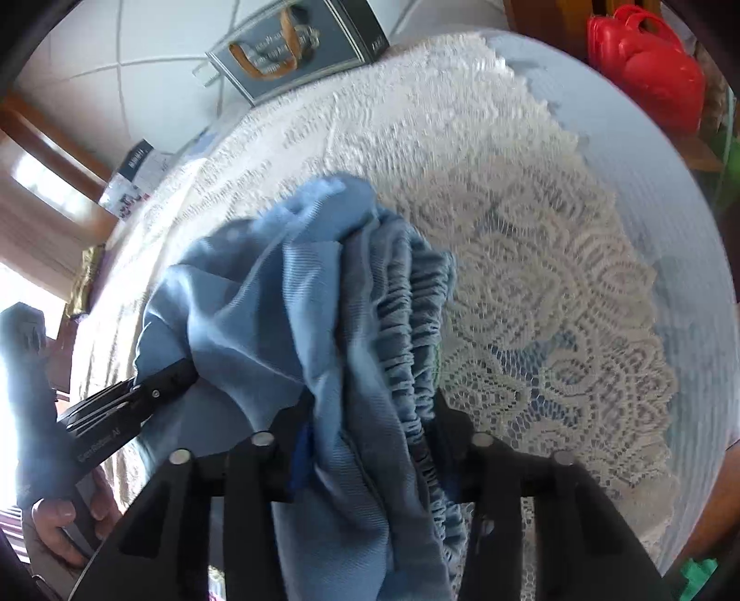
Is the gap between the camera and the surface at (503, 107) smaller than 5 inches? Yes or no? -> no
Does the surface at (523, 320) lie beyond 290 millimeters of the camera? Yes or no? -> no
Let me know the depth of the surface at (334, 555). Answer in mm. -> 81 millimeters
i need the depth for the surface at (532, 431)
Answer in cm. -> 11.2 centimeters
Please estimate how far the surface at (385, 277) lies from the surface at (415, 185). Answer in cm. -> 11.2 centimeters
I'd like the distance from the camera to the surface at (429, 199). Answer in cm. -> 18.0 centimeters
